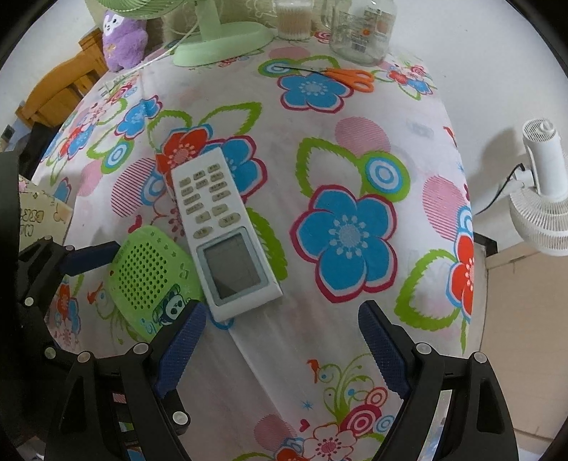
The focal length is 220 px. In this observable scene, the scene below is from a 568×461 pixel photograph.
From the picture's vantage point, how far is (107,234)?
0.522 feet

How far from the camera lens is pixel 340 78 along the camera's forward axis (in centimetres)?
21.7

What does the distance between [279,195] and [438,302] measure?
147 millimetres

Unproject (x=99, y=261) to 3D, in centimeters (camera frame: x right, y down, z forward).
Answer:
(-14.6, 2.2, 12.9)

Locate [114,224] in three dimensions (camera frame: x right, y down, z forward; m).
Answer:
(-0.158, -0.008, 0.162)

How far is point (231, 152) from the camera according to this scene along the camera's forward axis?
0.18 meters

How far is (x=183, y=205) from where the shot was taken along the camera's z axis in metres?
0.14

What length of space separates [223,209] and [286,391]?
0.417ft

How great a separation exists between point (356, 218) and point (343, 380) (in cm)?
11.4

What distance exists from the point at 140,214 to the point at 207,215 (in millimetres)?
79

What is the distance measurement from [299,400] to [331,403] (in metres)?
0.02

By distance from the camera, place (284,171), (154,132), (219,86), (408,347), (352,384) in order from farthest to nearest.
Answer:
(219,86), (154,132), (284,171), (352,384), (408,347)

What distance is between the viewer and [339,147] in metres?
0.18

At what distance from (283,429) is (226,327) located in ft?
0.28

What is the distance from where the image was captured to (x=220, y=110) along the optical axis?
0.658ft

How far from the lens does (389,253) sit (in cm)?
14.6

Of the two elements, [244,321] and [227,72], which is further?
[227,72]

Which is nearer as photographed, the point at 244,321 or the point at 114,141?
the point at 244,321

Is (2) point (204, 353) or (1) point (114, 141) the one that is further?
(1) point (114, 141)

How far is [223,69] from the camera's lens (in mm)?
234

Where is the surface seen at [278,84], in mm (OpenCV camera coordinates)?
(-5, -167, 213)

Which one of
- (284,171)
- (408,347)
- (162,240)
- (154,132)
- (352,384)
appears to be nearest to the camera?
(408,347)

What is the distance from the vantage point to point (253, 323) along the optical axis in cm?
13.3
